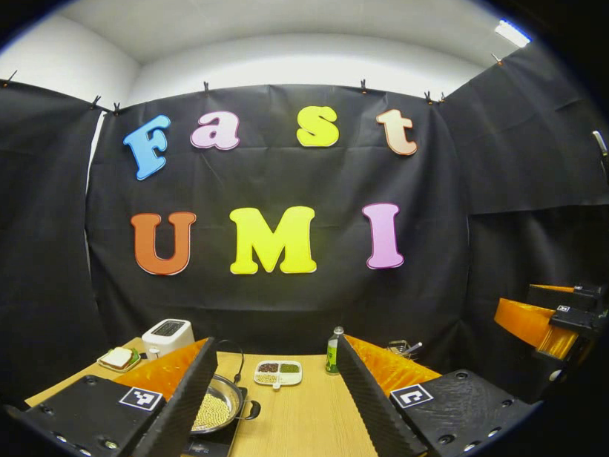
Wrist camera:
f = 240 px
<question>Find the depth of the divided snack tray at [278, 372]. [meters] A rough figure will do. Leave out the unit.</question>
<answer>0.62</answer>
<question>Which of point [165, 288] and the steel pot at [217, 407] is the camera farther from?</question>
<answer>point [165, 288]</answer>
<question>What is the Euclidean distance between the divided snack tray at [278, 372] and the steel pot at [217, 407] (meters)? A rough figure will do. Leave out the unit.</question>
<answer>0.27</answer>
<question>Depth reading at the white toaster at [167, 335] (meters)? A rough figure will do. Leave out the unit.</question>
<answer>0.58</answer>
<question>The dark side handle at [253, 410] or point [113, 92], which one's closer?</question>
<answer>dark side handle at [253, 410]</answer>
<question>2 m: is point [353, 242] farther than that from the camera?</question>
<answer>no</answer>
